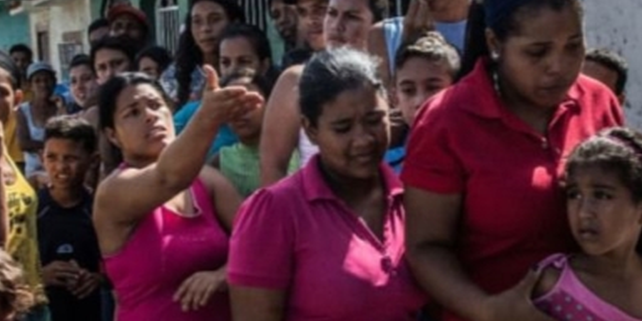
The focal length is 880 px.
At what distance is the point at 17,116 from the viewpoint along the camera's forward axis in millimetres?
5669

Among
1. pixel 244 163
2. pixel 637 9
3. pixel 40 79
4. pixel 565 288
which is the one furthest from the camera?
pixel 40 79

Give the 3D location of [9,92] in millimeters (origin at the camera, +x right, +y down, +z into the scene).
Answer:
(-1097, -238, 3049)

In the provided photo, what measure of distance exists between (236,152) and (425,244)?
135cm

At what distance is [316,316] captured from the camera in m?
1.94

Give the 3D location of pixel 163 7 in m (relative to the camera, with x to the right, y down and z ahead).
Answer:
(-1.99, -1.93, 10.92)

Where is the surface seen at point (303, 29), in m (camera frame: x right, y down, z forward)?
(-0.08, -0.57, 3.77)

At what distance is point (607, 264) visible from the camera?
186 cm

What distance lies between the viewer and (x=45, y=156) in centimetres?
353

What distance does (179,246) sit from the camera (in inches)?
97.7

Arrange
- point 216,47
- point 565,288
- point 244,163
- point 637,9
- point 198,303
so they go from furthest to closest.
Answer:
point 637,9, point 216,47, point 244,163, point 198,303, point 565,288

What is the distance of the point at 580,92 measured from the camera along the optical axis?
2.05 metres

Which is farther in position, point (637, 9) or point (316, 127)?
point (637, 9)

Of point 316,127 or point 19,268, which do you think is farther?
point 19,268

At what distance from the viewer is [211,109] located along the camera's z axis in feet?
7.12

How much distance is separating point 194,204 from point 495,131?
1.05 m

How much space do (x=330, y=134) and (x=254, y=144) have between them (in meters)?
1.11

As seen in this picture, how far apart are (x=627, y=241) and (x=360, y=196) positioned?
1.95 feet

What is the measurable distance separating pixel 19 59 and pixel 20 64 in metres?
0.10

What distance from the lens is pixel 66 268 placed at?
3.33m

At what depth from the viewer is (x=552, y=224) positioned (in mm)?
1902

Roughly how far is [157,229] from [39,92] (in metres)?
4.15

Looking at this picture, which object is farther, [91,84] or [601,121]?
[91,84]
